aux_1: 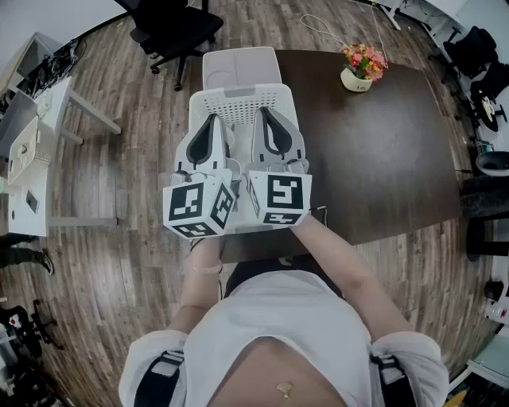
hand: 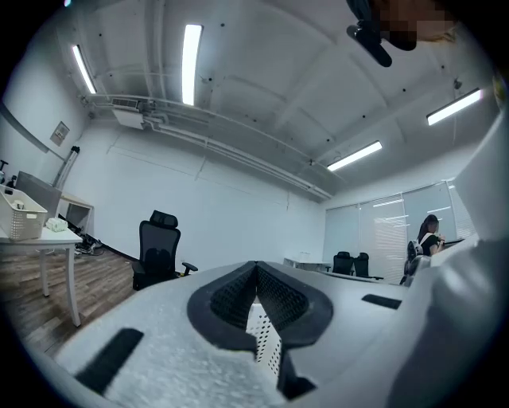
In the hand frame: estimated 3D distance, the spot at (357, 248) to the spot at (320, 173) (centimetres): 232
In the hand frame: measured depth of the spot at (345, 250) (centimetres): 250
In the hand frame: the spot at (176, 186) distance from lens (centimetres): 229
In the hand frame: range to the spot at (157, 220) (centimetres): 113
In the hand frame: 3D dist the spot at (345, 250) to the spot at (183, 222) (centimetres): 386
